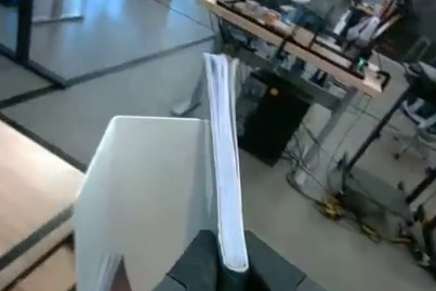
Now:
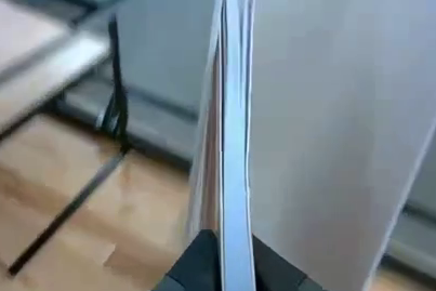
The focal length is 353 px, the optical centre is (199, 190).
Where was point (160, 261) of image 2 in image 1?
out of view
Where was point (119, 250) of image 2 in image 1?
out of view
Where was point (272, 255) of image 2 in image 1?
on the gripper
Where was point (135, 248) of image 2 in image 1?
out of view
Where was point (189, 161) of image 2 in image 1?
hidden
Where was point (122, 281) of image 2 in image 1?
out of view
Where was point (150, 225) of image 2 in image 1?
out of view
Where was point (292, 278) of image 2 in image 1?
on the gripper
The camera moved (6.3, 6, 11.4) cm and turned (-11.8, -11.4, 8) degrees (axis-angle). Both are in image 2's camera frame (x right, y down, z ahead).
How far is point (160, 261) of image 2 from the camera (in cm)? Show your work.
Same point in image 1: out of view, so can't triangulate
Depth ≈ 36.7 cm
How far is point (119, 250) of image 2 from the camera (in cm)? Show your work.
Same point in image 1: out of view, so can't triangulate
Depth ≈ 36.9 cm
